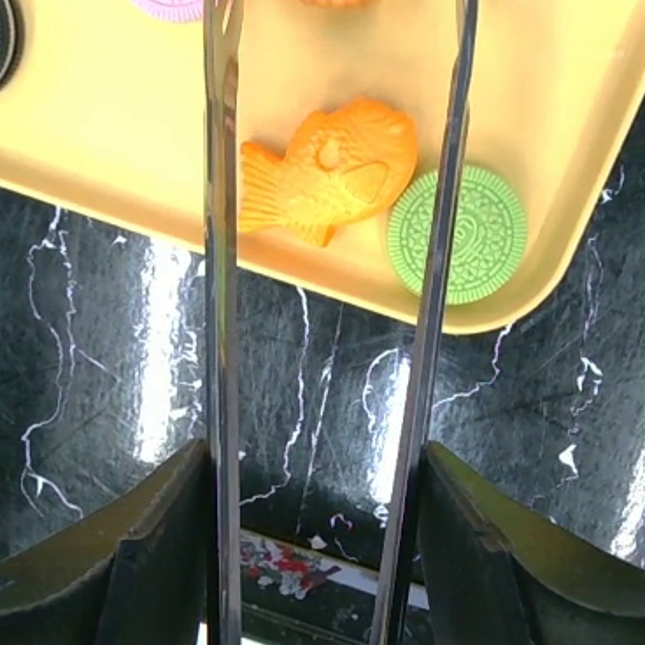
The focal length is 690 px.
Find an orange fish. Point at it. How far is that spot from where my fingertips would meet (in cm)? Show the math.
Where the fingertips would meet: at (312, 454), depth ≈ 14.9 cm
Orange fish: at (346, 165), depth ≈ 20.7 cm
Ahead = object depth − fingertip depth = 20.7 − 14.9 = 5.8 cm
Right of the fingertips ≈ 0.9 cm
Down from the fingertips ≈ -8.0 cm
Distance = √(ahead² + right² + down²) = √(5.8² + 0.9² + (-8.0)²) = 9.9 cm
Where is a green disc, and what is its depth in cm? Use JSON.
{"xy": [491, 226], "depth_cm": 21.5}
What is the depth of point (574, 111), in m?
0.208
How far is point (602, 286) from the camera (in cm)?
22.8
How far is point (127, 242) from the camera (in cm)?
24.5
